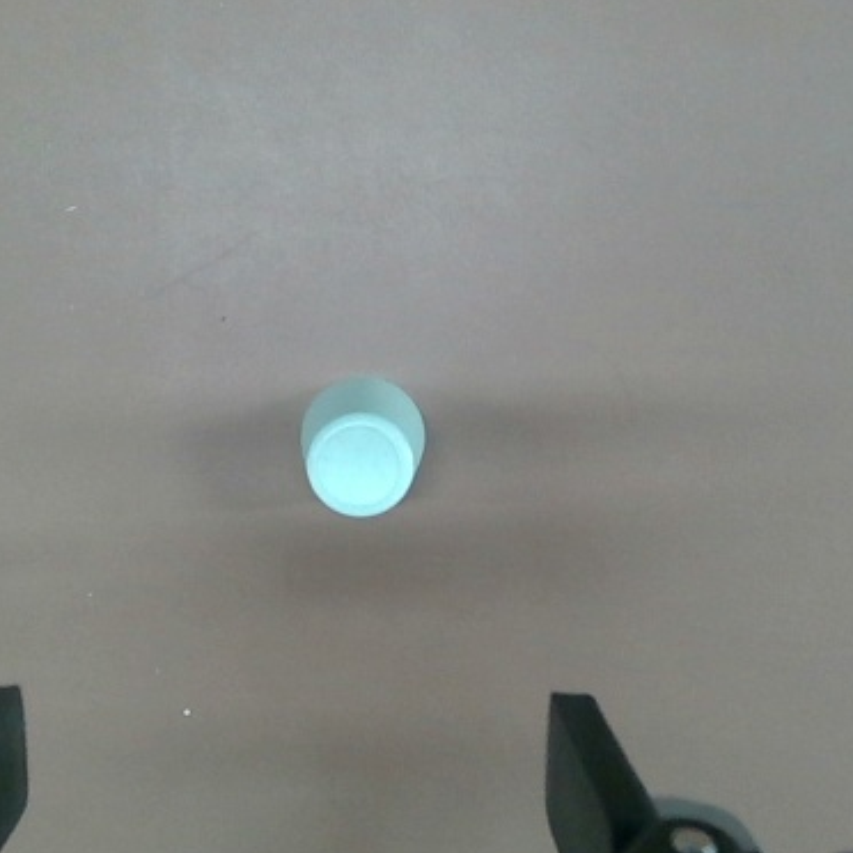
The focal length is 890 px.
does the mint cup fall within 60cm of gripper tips Yes
